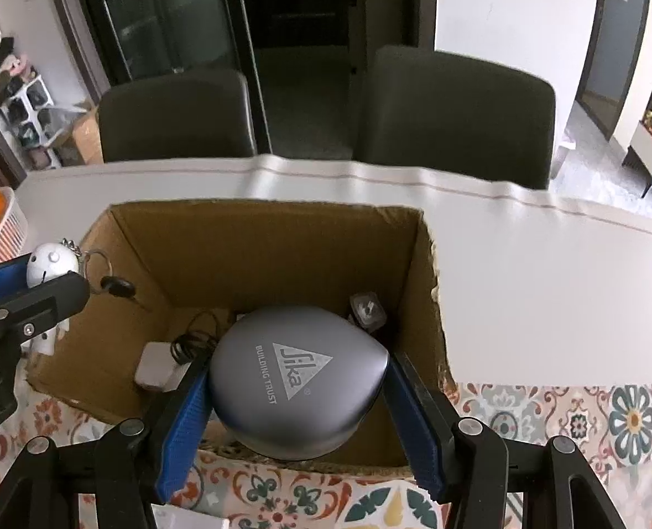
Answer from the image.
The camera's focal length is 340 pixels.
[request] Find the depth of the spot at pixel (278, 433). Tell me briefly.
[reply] 8.9cm from the camera.
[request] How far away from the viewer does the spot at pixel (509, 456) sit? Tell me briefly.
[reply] Estimated at 6.8cm.
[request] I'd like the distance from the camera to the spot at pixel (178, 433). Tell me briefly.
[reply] About 7.3cm from the camera.
